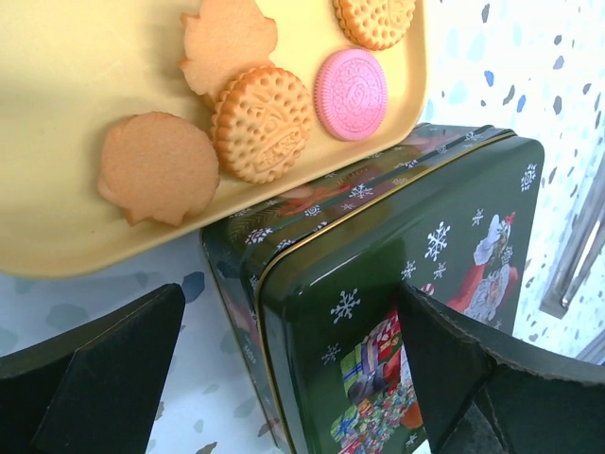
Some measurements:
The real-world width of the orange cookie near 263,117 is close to 46 millimeters.
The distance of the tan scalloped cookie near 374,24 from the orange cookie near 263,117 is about 81 millimeters.
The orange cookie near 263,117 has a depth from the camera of 142 millimeters.
